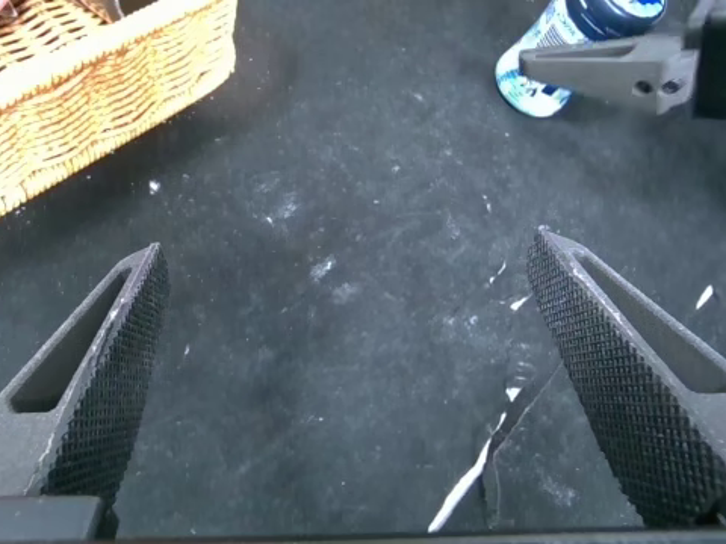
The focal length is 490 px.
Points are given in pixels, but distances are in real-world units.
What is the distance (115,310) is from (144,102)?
0.16 metres

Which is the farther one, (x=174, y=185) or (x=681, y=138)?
(x=681, y=138)

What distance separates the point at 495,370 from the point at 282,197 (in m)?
0.14

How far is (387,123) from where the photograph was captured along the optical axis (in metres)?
0.28

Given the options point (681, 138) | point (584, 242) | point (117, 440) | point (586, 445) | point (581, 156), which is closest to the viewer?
point (117, 440)

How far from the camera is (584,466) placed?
25.1 centimetres

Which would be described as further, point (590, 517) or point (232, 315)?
point (590, 517)

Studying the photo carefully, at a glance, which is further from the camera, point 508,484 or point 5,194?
point 508,484

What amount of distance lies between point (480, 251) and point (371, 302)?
71 mm

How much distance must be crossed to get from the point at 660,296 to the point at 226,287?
24.9cm

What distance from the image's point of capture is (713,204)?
0.34 meters

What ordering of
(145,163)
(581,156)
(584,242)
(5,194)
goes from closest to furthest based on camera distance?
(5,194) → (145,163) → (584,242) → (581,156)

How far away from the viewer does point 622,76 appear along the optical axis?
0.24 meters

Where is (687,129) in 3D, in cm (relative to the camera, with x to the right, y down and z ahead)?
(22.1, -9.8, 35.9)

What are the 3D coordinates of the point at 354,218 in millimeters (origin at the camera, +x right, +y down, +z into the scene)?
(-5, -28, 252)

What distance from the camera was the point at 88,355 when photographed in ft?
0.26

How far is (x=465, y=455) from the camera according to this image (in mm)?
232

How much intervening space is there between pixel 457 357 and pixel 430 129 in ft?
0.43

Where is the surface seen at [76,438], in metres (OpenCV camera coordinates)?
(-0.044, 0.026, 0.070)

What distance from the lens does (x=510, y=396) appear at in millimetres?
250

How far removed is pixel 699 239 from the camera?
32.8 centimetres

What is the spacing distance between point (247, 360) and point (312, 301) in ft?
0.14

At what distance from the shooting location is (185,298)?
0.692 feet
